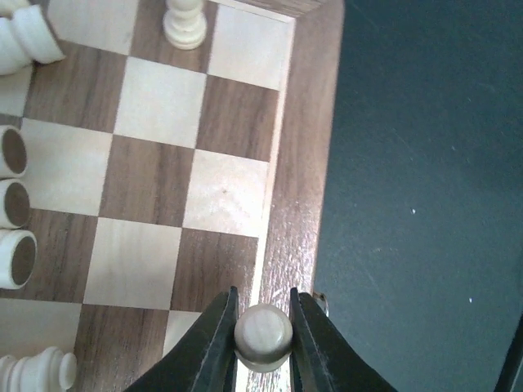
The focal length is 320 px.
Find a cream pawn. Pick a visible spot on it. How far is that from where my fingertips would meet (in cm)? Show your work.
Where the fingertips would meet: pixel (264, 309), depth ≈ 9.6 cm
Cream pawn: pixel (263, 335), depth ≈ 6.6 cm
Ahead = object depth - fingertip depth = 6.6 - 9.6 = -3.0 cm
Right of the fingertips ≈ 0.0 cm
Down from the fingertips ≈ -0.5 cm
Distance = √(ahead² + right² + down²) = √((-3.0)² + 0.0² + (-0.5)²) = 3.0 cm
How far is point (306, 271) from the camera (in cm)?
13.2
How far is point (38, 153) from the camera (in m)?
0.110
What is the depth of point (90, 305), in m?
0.111
